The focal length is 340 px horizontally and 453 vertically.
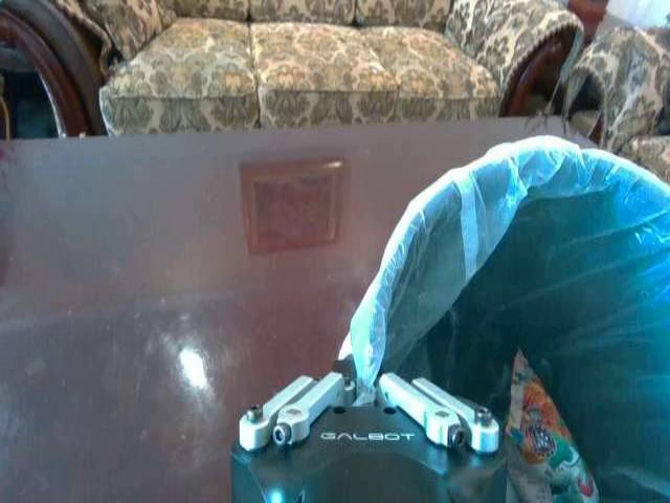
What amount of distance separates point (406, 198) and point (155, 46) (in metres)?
1.07

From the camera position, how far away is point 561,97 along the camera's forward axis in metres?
1.55

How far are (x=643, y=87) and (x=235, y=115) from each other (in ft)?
5.06

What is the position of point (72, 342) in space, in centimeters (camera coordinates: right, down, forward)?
(-38.2, 9.5, 48.2)

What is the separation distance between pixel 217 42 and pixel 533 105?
142.6cm

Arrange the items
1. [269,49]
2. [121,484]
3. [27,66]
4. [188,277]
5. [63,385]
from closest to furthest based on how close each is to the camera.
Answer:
[121,484] < [63,385] < [188,277] < [27,66] < [269,49]

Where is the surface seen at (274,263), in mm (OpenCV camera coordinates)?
(-118, 13, 623)

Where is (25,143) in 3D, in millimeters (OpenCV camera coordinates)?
(-717, -190, 771)

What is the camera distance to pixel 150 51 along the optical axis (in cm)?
122.2

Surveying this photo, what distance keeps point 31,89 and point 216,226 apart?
0.97 meters

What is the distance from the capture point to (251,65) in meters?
1.30

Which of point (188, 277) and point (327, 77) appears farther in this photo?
point (327, 77)

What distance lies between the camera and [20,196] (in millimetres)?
669

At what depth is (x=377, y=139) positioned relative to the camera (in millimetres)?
965

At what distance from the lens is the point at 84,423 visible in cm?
41.5

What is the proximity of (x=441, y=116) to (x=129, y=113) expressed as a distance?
1170 millimetres

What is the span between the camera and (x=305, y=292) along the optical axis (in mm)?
586

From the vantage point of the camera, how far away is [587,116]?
146.2 centimetres

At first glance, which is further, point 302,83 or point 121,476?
point 302,83

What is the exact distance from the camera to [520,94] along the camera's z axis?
1.52 metres

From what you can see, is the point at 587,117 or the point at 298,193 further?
the point at 587,117

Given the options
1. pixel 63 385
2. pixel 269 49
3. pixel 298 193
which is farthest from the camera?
pixel 269 49

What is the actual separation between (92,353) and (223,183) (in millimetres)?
376
